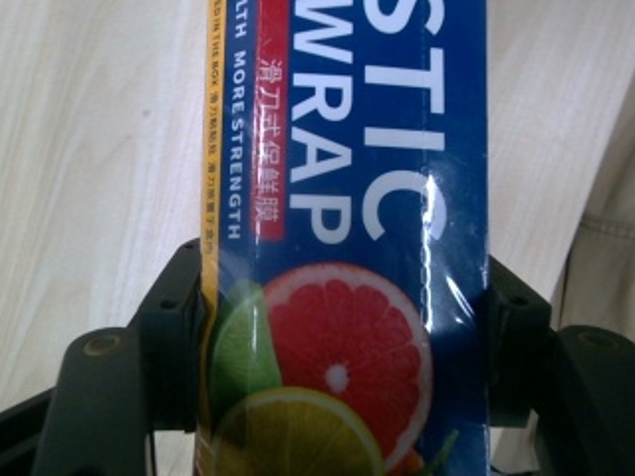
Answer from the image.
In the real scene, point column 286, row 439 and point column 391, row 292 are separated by 3.0 cm, point to point.
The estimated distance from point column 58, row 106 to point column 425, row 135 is 19.8 cm.
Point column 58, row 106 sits 20.3 cm from the camera.
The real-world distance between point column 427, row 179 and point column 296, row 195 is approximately 2.4 cm.
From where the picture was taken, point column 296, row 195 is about 7.4 cm away.
